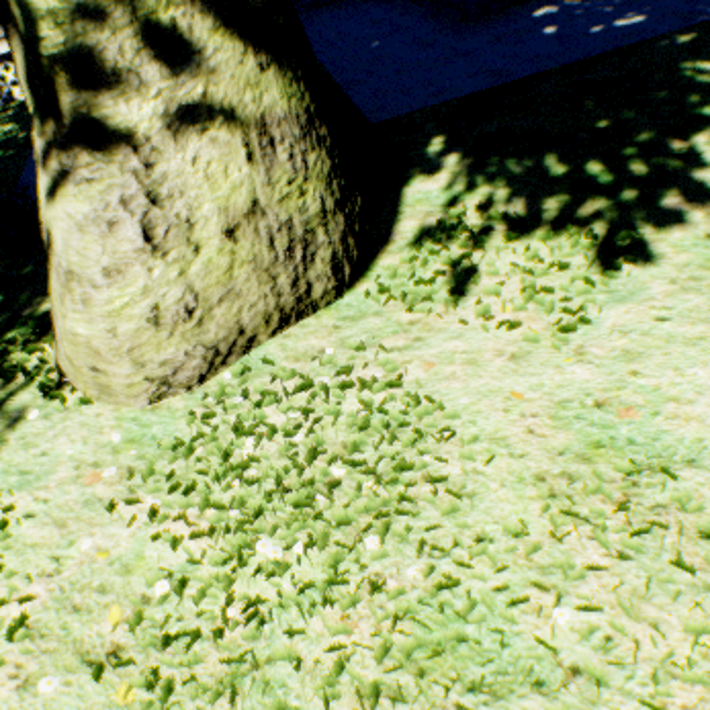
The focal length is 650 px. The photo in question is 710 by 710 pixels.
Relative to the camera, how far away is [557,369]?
4020mm

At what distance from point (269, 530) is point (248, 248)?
2.01 m

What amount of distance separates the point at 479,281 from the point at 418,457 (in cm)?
179

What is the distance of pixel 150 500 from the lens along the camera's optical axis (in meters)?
3.59

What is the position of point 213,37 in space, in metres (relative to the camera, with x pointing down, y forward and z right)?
(-1.90, 3.99, -0.87)

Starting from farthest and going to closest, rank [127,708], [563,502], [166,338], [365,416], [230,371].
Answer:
[230,371] → [166,338] → [365,416] → [563,502] → [127,708]

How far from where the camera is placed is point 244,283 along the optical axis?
448cm

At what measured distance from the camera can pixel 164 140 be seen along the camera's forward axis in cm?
406

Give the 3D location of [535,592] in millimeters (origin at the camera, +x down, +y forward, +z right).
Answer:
(1027, 2869, 762)

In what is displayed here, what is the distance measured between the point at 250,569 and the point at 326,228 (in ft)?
8.44

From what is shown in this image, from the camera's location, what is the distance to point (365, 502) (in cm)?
332

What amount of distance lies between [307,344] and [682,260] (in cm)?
256

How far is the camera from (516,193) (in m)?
5.96

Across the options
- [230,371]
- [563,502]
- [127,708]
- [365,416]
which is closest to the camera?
[127,708]

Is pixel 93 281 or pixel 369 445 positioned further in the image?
pixel 93 281

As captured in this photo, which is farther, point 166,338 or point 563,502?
point 166,338

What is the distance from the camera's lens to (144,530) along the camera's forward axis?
3.47 metres

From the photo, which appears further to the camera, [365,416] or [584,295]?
[584,295]

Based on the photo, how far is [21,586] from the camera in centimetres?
328

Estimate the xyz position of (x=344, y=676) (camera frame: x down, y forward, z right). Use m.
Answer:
(1.34, 2.67, -0.05)

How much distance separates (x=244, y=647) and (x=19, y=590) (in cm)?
135

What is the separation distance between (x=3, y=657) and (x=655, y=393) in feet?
11.9

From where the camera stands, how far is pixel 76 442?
13.7 ft
